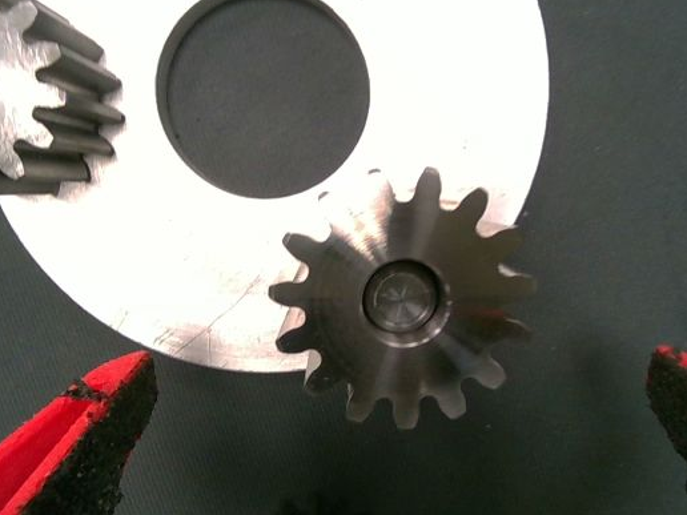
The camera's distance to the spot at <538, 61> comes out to 0.120 m.
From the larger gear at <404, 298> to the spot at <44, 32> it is 0.086 m.
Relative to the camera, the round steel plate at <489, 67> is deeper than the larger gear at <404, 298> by 0.024 m.
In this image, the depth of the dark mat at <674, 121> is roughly 0.129 m.
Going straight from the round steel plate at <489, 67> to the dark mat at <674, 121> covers 0.054 m.
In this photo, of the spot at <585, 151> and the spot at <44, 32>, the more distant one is the spot at <585, 151>.
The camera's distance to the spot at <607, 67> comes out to 0.127 m.
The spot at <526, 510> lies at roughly 0.142 m from the camera.
